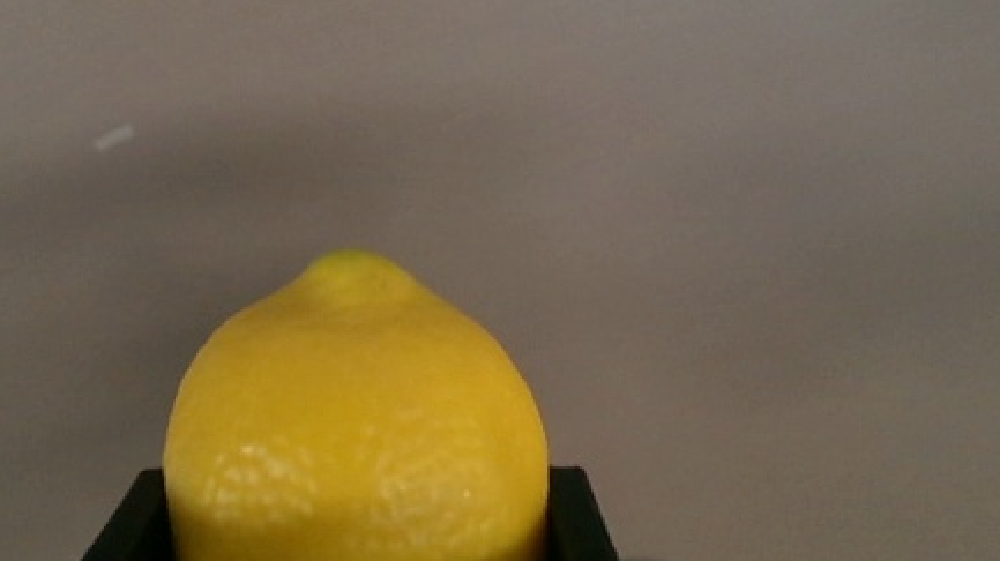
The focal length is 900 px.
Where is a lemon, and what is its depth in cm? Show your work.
Position in the image: (356, 458)
Edges: (167, 490), (546, 490)
Size in the image = 546 - 167 = 379 px
True size ≈ 5.9 cm
Depth = focal length × true size / size in the image = 900 × 5.9 / 379 = 14.0 cm
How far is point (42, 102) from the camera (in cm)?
30.7
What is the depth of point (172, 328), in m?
0.32
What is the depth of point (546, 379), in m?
0.32
